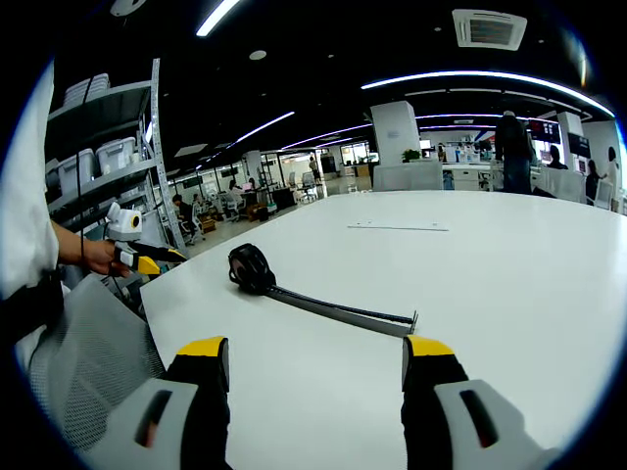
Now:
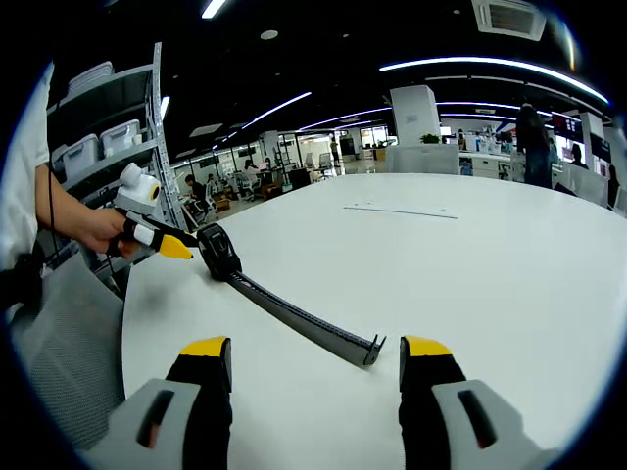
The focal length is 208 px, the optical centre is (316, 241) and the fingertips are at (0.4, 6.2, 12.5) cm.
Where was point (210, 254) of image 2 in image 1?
[246, 271]
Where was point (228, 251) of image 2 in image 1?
[265, 268]
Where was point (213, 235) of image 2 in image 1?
[251, 254]
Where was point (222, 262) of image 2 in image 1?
[259, 278]
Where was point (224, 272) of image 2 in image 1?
[260, 287]
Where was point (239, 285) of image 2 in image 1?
[282, 297]
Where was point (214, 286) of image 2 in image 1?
[249, 299]
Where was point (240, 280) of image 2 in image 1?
[280, 293]
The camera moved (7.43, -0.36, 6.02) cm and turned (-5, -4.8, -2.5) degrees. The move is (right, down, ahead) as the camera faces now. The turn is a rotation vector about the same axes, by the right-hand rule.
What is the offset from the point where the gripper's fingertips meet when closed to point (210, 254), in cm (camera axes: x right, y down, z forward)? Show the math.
Match in image 1: (246, 271)
Lens distortion: too large to triangulate
Estimated depth ≈ 29.4 cm
Right of the camera ≈ -16.7 cm
Down from the camera ≈ 1.9 cm
Offset = (right, down, depth) - fingertips = (-16.7, 1.9, 29.4) - (0.4, 6.2, 12.5) = (-17.1, -4.3, 16.9) cm
Between the fingers? no
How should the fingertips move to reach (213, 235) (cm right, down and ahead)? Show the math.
Match in image 1: (251, 254)
Lens distortion: too large to triangulate
Estimated depth ≈ 29.7 cm
Right of the camera ≈ -16.3 cm
Down from the camera ≈ -1.0 cm
Offset = (right, down, depth) - fingertips = (-16.3, -1.0, 29.7) - (0.4, 6.2, 12.5) = (-16.7, -7.2, 17.2) cm
Between the fingers? no
